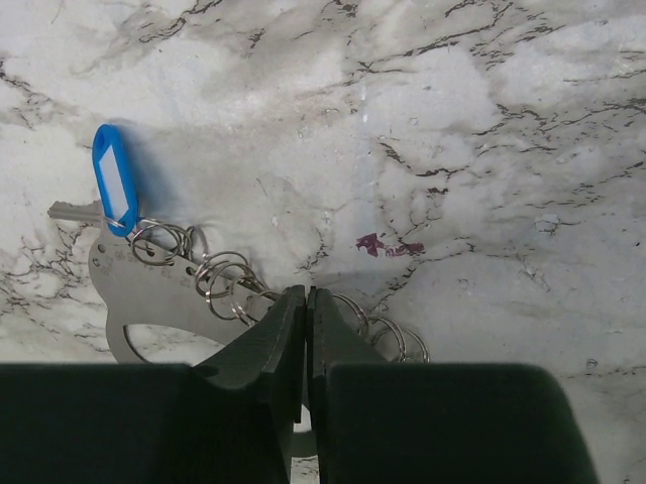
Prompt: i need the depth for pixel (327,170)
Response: In this image, the depth of pixel (327,170) is roughly 14.8cm.

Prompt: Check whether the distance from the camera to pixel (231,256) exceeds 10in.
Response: No.

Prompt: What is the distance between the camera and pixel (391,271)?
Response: In camera coordinates, pixel (391,271) has a depth of 15.3cm.

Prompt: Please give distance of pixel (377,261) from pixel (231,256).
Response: As the crow flies, pixel (377,261) to pixel (231,256) is 6.2cm.

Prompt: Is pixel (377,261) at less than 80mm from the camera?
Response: No.

